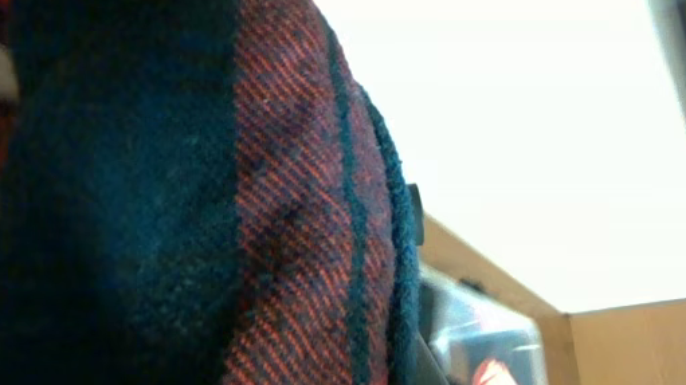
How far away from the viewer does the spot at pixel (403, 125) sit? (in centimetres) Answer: 56 centimetres.
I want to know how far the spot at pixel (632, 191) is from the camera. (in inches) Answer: 26 inches.
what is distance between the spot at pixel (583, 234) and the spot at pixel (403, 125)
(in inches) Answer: 18 inches.
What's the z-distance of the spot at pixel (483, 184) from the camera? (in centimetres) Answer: 66 centimetres.
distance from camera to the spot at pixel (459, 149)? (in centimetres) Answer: 60 centimetres.
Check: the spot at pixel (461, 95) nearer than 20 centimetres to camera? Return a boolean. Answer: False
